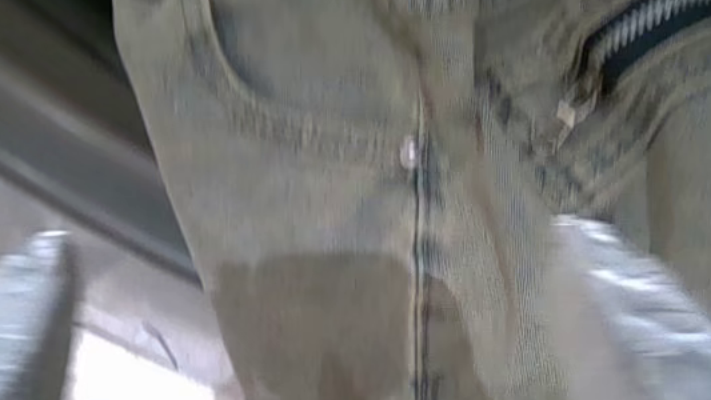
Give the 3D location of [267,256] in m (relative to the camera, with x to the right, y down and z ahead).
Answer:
(-0.030, 0.019, 0.286)

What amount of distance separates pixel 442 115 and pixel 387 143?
1.9cm

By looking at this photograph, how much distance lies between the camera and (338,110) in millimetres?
288

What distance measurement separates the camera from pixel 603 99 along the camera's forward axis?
0.903 feet

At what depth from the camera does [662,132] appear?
0.269m

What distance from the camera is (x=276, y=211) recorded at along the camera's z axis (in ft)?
0.943

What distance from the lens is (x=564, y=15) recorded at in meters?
0.288

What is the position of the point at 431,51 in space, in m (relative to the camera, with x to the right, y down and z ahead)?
(0.022, -0.044, 0.273)

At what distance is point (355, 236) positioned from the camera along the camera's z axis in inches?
10.96

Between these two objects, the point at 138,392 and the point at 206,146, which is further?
the point at 138,392

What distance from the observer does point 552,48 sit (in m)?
0.287

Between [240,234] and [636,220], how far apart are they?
0.124 metres

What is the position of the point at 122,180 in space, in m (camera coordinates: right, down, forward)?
(-0.095, -0.008, 0.346)

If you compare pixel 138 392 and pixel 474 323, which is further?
pixel 138 392

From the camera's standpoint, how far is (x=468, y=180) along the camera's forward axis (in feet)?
0.924

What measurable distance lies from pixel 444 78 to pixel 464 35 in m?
0.014

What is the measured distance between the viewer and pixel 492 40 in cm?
29.5

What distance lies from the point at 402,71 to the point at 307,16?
36mm

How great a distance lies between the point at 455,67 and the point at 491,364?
3.58 inches
